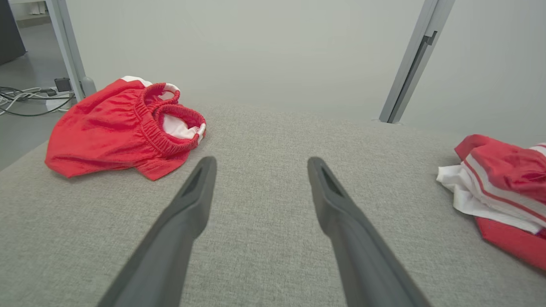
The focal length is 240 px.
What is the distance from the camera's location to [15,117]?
98.8cm

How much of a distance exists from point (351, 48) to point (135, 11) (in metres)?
0.61

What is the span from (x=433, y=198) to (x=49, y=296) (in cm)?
35.5

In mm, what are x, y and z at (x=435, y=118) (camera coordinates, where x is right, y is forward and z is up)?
(492, 718, 107)

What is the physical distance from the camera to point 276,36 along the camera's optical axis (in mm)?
641

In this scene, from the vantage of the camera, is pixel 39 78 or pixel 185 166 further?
pixel 39 78

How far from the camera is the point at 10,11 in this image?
1.36 meters

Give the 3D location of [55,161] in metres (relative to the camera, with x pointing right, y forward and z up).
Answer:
(-0.226, 0.238, -0.008)

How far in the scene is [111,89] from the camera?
0.33 meters

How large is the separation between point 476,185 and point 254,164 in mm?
232

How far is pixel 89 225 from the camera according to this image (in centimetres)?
20.4

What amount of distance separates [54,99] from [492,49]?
168.3cm

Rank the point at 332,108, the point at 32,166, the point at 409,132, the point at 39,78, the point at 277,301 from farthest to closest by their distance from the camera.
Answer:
the point at 39,78
the point at 332,108
the point at 409,132
the point at 32,166
the point at 277,301

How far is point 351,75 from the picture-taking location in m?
0.68

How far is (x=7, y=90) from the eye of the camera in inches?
44.97

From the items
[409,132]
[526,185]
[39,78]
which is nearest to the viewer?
[526,185]

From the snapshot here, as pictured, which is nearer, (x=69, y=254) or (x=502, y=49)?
(x=69, y=254)

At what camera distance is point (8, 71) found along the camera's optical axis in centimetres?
133.4

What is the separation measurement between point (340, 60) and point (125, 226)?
25.05 inches

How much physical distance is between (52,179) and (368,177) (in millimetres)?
352

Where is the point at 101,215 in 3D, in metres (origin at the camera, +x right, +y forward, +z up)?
(-0.156, 0.213, -0.057)

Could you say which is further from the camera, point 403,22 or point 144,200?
point 403,22

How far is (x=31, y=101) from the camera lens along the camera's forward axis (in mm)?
1095
